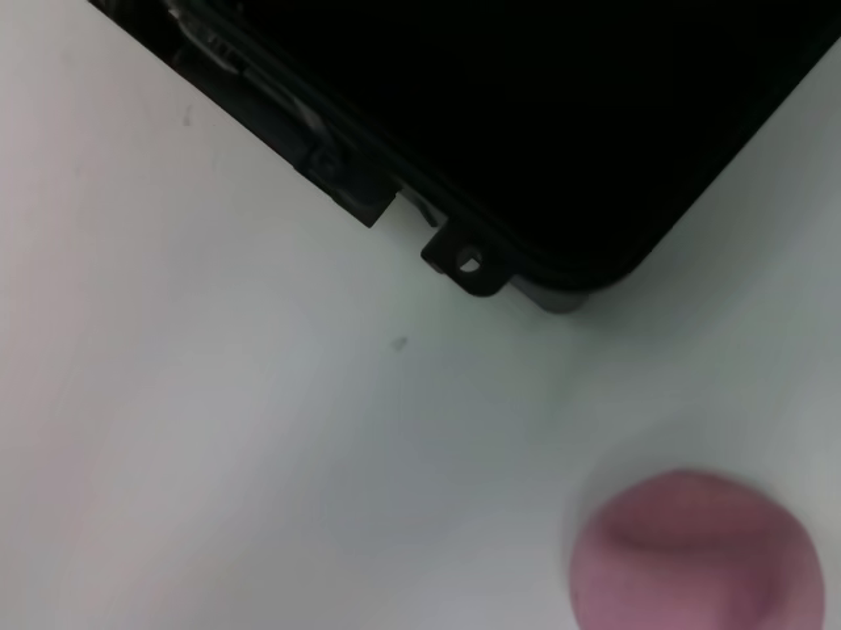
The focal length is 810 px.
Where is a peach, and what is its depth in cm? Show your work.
Pixel: (697, 551)
Edges: (573, 549), (815, 549)
Size in the image = 815 - 573 = 242 px
Actual size ~ 7.2 cm
Distance from the camera = focal length * actual size / size in the image = 810 * 7.2 / 242 = 24.1 cm
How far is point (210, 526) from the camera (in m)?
0.290
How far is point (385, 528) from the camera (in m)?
0.279
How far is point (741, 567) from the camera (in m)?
0.231
